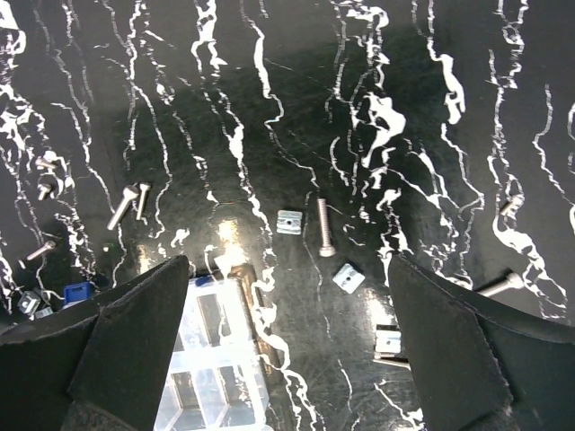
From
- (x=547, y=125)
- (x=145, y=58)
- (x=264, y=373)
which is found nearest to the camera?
(x=547, y=125)

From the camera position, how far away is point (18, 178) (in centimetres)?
34.8

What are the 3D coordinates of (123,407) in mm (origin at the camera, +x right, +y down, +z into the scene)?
(-44, 50, 92)

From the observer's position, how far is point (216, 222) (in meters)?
0.318

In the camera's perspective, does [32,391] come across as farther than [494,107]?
No

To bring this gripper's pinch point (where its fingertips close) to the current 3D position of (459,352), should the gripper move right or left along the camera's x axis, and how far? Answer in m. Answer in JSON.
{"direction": "right", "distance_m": 0.044}

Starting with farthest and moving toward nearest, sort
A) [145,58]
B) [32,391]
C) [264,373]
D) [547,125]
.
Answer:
1. [264,373]
2. [145,58]
3. [547,125]
4. [32,391]

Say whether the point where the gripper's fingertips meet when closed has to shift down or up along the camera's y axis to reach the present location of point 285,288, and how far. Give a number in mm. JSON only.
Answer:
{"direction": "down", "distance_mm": 43}

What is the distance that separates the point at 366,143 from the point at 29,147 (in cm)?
32.2

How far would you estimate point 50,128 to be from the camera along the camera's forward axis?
1.092 feet

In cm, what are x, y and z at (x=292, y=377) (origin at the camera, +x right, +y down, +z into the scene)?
(0.1, 14.9, 33.0)

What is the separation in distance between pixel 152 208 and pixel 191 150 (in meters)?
0.068

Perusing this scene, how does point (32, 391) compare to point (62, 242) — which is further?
point (62, 242)

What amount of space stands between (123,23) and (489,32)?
0.982ft

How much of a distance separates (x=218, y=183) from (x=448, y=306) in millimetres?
249

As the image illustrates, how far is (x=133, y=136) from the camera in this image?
1.048ft

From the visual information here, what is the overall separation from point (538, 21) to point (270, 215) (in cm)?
24.7

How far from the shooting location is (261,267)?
31.8 centimetres

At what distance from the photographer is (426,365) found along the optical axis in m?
0.109

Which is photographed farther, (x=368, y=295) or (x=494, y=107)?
(x=368, y=295)

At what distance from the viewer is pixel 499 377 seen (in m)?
0.071

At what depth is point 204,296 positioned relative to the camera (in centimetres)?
33.1

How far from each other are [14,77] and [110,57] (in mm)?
104

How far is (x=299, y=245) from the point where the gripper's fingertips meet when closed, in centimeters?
15.9

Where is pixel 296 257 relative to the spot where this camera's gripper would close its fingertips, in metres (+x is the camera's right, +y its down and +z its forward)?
(0.006, 0.014, 0.161)

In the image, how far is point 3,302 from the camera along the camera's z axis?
14.76 inches

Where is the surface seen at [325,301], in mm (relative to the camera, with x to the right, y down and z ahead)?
(31, 73, 312)
